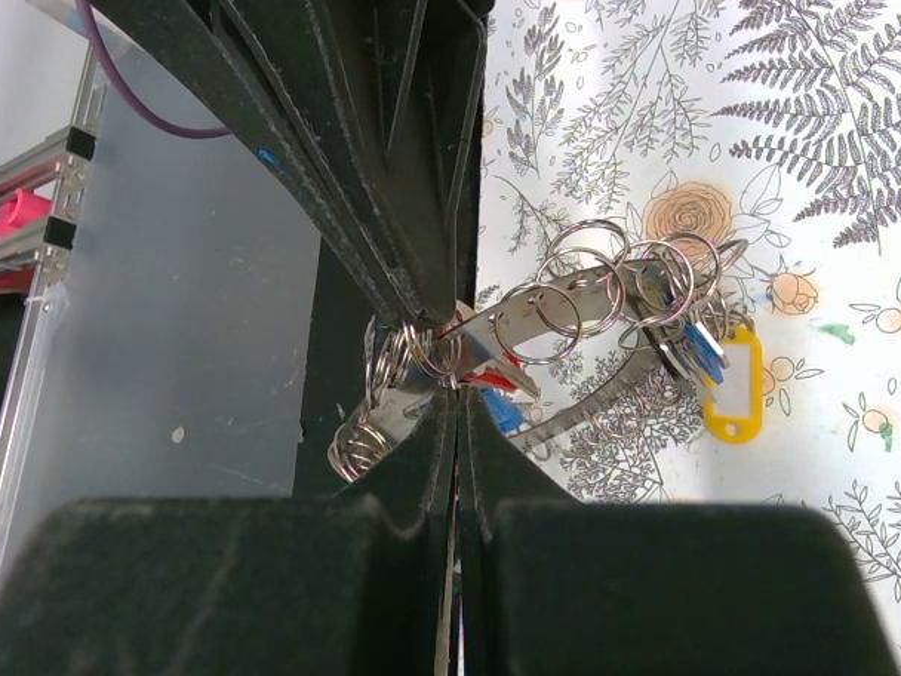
The distance from the fingertips to the yellow tag at (735, 409) is 148 mm.
